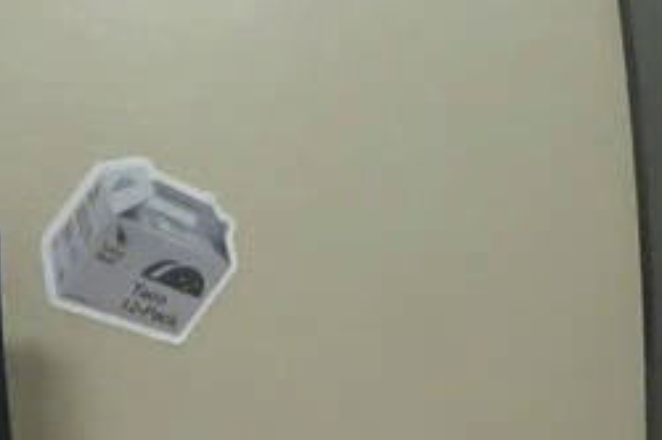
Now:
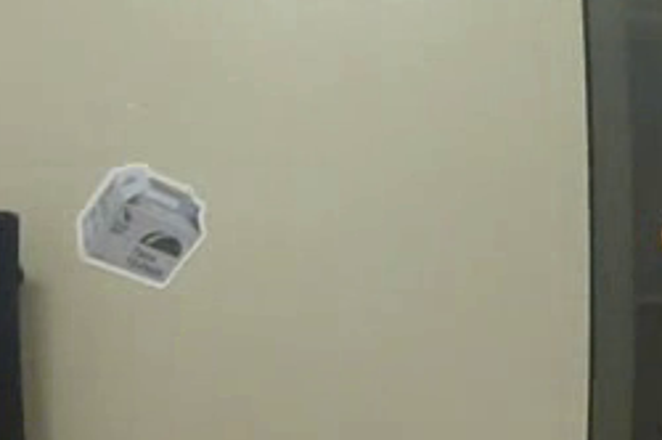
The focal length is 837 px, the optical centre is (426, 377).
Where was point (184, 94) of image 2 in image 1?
[207, 56]
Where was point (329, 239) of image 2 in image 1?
[422, 255]
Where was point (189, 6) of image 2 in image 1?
out of view
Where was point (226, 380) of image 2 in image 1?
out of view
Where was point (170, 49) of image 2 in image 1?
out of view
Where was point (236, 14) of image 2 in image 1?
out of view
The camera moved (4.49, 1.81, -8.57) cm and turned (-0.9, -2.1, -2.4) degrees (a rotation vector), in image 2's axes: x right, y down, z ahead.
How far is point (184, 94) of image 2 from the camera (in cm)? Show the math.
Same point in image 1: (207, 56)
Lens distortion: too large to triangulate
Estimated depth ≈ 29.5 cm
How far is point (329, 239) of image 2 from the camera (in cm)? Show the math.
Same point in image 1: (422, 255)
Lens distortion: too large to triangulate
Estimated depth ≈ 30.7 cm
